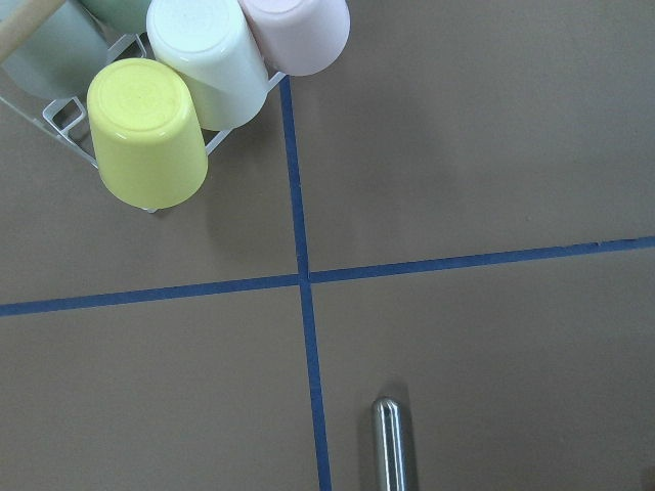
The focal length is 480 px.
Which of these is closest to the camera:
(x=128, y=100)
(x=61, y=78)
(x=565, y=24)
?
(x=128, y=100)

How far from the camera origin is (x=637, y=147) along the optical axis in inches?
17.31

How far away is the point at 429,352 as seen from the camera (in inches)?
16.19

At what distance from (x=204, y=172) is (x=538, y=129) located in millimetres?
305

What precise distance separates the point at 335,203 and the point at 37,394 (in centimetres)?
30.0

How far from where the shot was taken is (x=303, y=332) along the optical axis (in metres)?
0.411

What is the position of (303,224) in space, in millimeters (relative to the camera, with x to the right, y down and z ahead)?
(-22, -21, 423)

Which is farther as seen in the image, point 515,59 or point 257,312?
point 515,59

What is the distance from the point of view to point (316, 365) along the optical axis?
407mm

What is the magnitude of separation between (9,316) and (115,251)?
4.09 inches

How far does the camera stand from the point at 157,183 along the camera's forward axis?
12.14 inches

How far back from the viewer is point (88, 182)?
1.386 ft

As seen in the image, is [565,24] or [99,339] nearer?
[99,339]

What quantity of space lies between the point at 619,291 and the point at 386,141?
0.809 feet

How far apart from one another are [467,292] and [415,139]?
0.477 feet

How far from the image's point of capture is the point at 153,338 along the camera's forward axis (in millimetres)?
407

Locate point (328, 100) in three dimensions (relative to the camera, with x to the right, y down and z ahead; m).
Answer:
(0.000, -0.136, 0.438)

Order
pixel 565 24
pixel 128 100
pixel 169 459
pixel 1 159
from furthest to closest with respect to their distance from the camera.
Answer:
1. pixel 565 24
2. pixel 1 159
3. pixel 169 459
4. pixel 128 100

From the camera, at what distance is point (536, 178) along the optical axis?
433 millimetres

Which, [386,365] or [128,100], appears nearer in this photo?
[128,100]

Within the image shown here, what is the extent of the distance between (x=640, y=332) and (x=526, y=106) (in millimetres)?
226

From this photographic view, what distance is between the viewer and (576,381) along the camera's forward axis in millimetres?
411

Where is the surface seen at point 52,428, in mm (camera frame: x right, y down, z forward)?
(-230, 150, 395)
